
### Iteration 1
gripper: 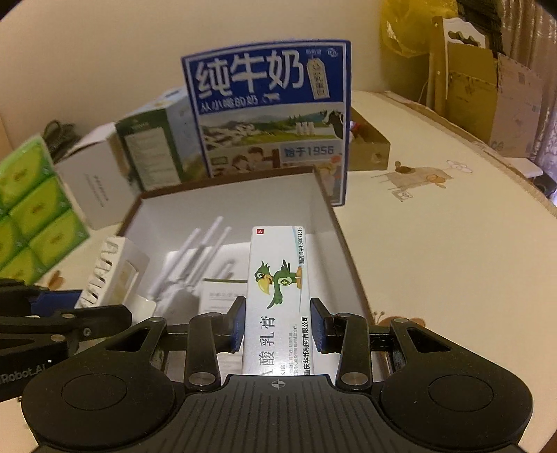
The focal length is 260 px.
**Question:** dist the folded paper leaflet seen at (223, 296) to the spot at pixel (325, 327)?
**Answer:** 20.2 cm


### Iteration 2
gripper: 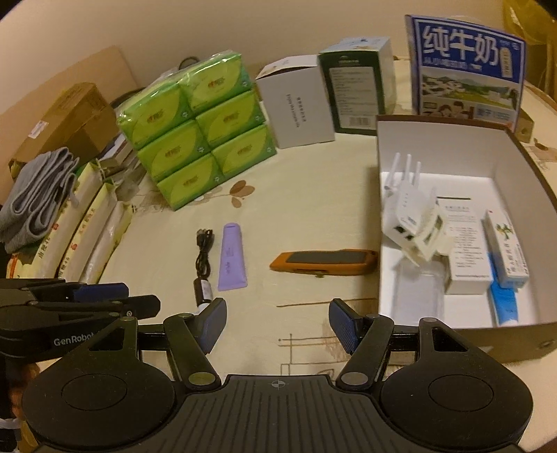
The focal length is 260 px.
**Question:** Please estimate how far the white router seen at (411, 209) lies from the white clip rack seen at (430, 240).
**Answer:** 6.1 cm

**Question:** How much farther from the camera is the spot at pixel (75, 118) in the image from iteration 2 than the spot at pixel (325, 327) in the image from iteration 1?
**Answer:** 50.7 cm

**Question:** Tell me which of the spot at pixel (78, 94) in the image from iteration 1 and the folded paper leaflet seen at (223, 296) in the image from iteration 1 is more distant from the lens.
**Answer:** the spot at pixel (78, 94) in the image from iteration 1

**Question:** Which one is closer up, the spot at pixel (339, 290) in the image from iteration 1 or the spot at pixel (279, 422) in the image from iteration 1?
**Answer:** the spot at pixel (279, 422) in the image from iteration 1

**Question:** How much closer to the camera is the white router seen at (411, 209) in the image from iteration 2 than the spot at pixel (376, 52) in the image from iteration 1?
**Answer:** 62.9 cm

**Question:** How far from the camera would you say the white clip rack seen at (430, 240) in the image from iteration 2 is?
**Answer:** 26.7 cm

